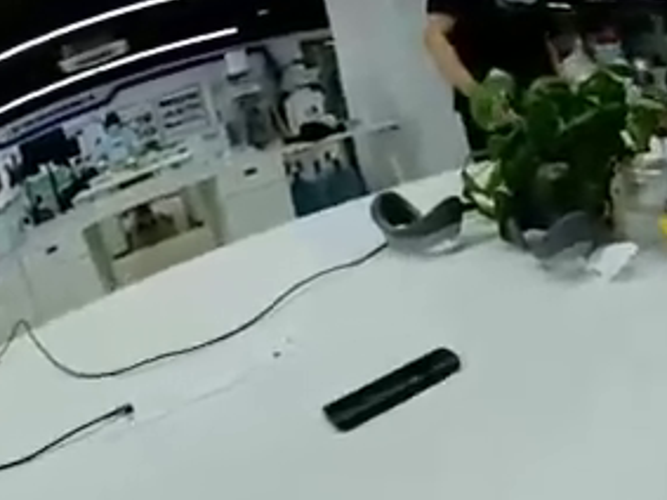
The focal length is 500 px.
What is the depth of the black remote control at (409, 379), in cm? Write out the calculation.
Physical size: about 15.1 cm
Edge pixels: (330, 421), (456, 356)
Size in pixels = sqrt((456 - 330)^2 + (421 - 356)^2) = 142 px
Depth = focal length * physical size / size in pixels = 500 * 15.1 / 142 = 53.2 cm
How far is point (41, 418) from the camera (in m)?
0.605
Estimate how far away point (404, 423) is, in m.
0.460
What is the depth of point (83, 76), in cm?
389.3
